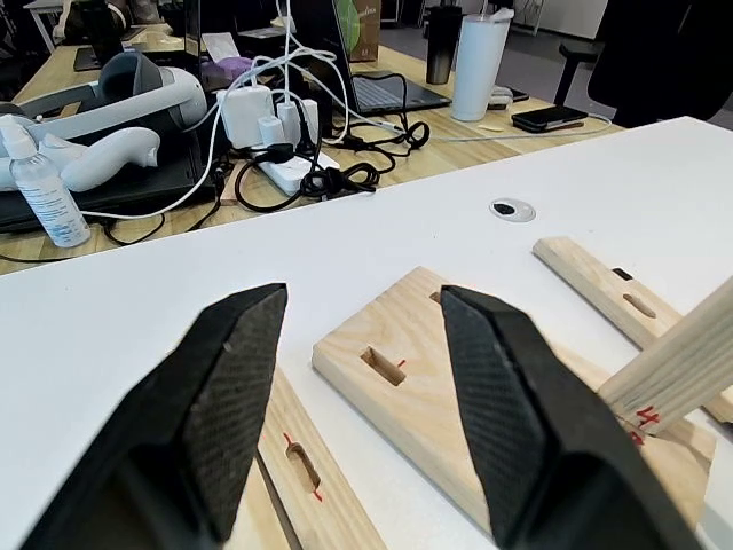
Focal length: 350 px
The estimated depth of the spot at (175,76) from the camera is 20.9 inches.
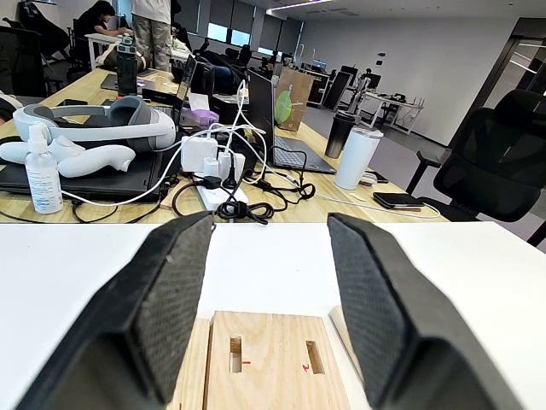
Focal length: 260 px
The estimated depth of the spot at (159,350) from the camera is 2.4 inches.
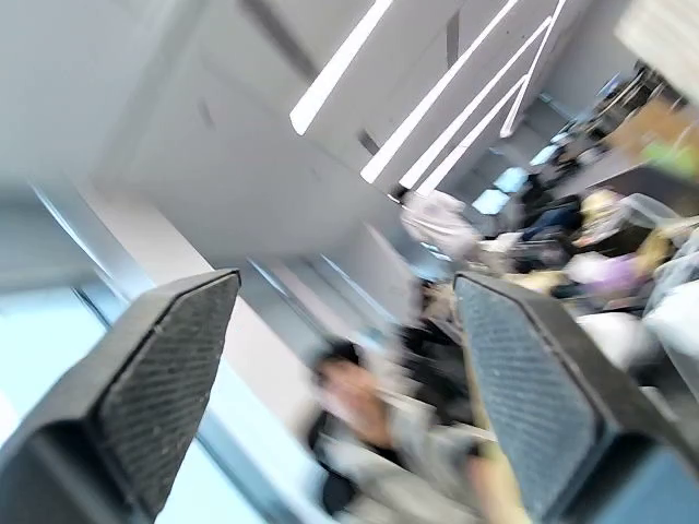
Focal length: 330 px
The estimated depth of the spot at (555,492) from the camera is 2.1 inches.
